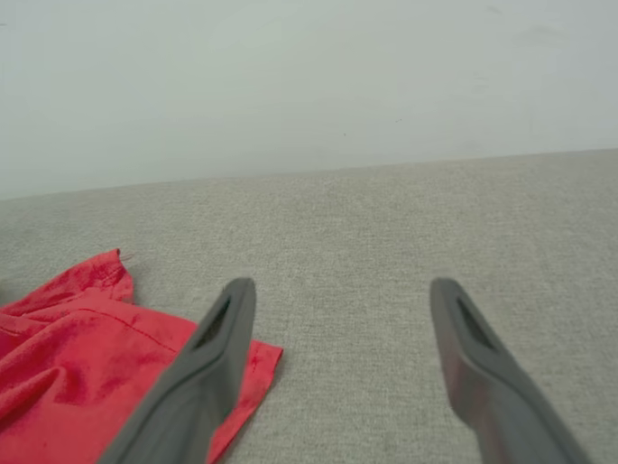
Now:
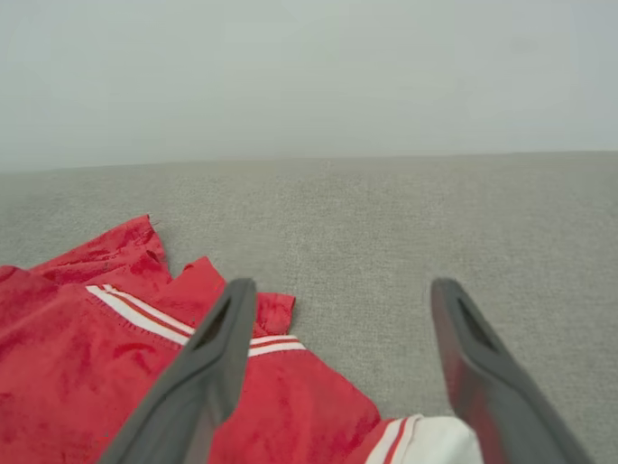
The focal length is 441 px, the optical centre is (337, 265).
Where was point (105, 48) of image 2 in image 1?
[85, 63]
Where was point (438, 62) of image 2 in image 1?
[445, 58]
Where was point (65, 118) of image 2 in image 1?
[49, 140]
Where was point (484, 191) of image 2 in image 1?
[509, 202]
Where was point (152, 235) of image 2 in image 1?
[122, 274]
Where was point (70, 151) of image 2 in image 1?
[57, 174]
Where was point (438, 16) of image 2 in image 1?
[443, 7]
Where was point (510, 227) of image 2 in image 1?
[544, 244]
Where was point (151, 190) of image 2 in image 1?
[129, 217]
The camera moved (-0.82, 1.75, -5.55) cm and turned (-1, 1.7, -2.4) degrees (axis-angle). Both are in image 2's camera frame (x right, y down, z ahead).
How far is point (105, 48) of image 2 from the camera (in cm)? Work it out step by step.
In image 1: (85, 63)
Lens distortion: small
Corrected for the turn = (85, 63) rotated by (1, -1.7, 2.4) degrees = (74, 39)
Disparity in x = 74 - 105 = -31 px
Pixels from centre = 74 - 337 = -263 px
Depth = (focal length × move right - pixels from centre × move ahead) / disparity = (441 × (-0.82) - (-263) × (-5.55)) / (-31) = (-361.62 - 1459.65) / (-31) = -1821.27 / (-31) = 58.8 cm
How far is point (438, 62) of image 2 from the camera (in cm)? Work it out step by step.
In image 1: (445, 58)
Lens distortion: small
Corrected for the turn = (445, 58) rotated by (1, -1.7, 2.4) degrees = (441, 55)
Disparity in y = 55 - 62 = -7 px, too small to triangulate
Estimated depth ≈ 56.7 cm
